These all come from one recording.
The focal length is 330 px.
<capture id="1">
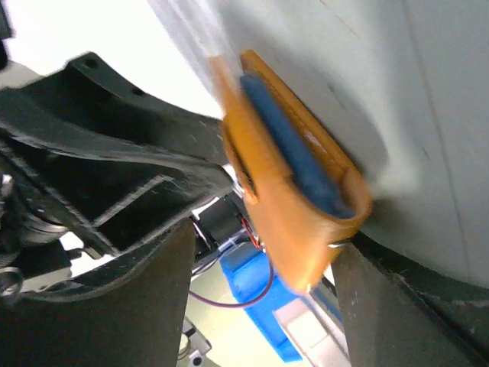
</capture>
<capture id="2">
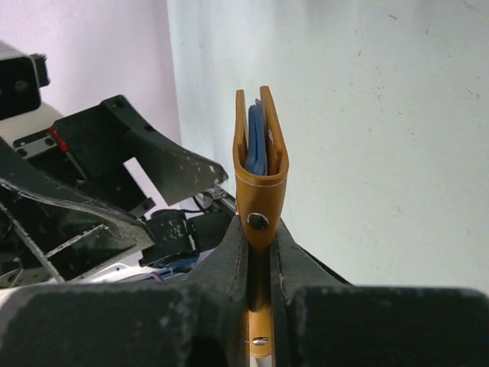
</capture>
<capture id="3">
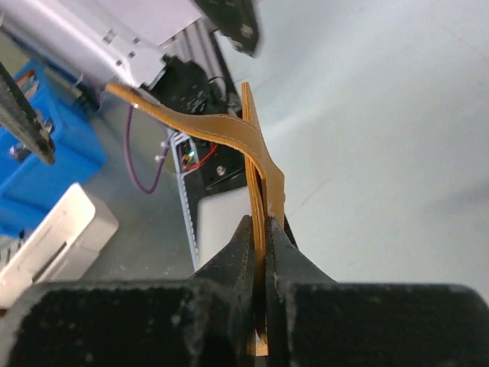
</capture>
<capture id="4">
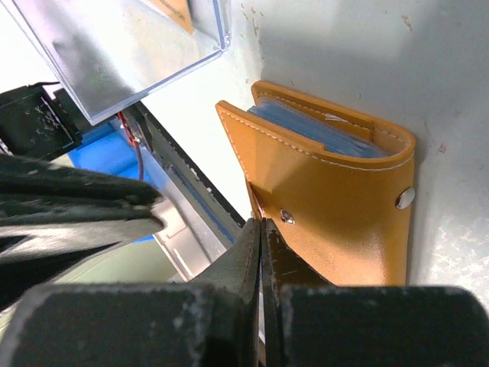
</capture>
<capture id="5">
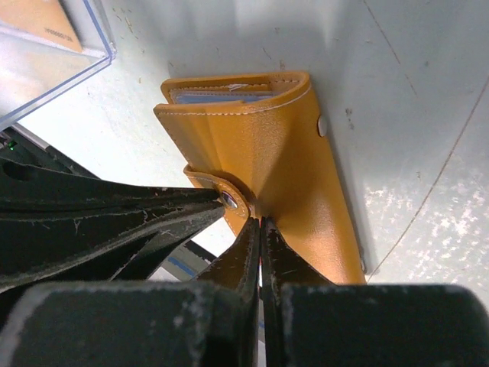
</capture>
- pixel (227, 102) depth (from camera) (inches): 4.2
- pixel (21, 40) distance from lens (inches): 8.5
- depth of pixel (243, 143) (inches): 4.4
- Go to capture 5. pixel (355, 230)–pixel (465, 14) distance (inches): 3.5
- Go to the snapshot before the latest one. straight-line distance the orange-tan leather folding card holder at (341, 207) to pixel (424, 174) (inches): 1.0
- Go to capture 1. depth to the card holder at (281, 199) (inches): 4.2
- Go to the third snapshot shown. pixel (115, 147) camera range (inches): 26.2
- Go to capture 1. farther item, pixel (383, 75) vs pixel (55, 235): pixel (55, 235)
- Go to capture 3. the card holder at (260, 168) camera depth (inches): 4.7
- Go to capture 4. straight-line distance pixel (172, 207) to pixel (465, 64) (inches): 22.5
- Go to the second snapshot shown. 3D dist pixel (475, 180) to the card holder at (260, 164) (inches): 6.7
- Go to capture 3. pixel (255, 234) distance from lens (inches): 4.6
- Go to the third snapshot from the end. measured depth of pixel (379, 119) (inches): 16.6
